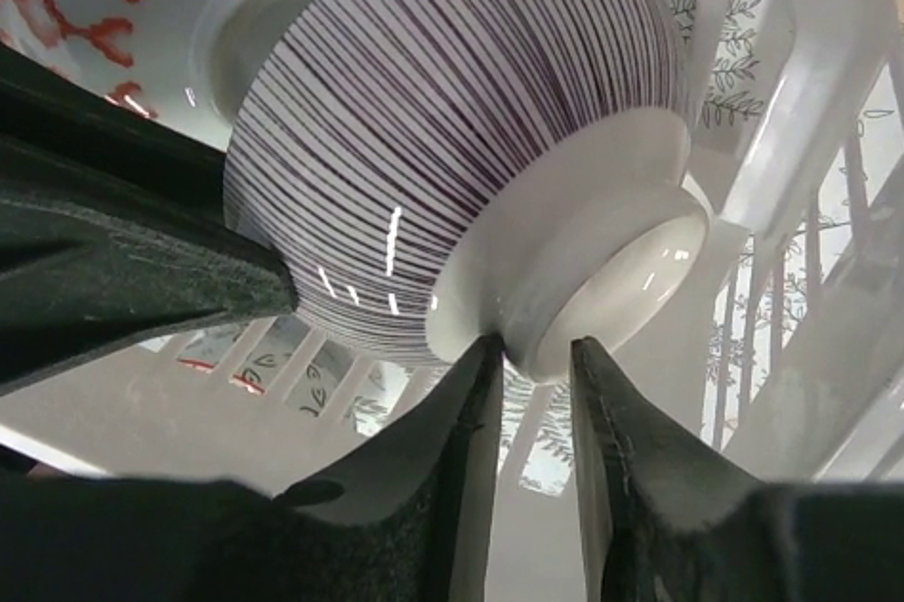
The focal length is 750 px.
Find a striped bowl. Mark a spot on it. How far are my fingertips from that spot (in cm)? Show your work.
Where the fingertips would meet: at (535, 318), depth ≈ 14.9 cm
Striped bowl: at (458, 153), depth ≈ 12.8 cm
Forward = object depth - fingertip depth = 12.8 - 14.9 = -2.1 cm
Right of the fingertips ≈ -1.3 cm
Down from the fingertips ≈ -3.1 cm
Straight-line distance = √(forward² + right² + down²) = √((-2.1)² + (-1.3)² + (-3.1)²) = 4.0 cm
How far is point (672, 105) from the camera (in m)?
0.15
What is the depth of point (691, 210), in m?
0.15
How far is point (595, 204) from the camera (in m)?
0.14
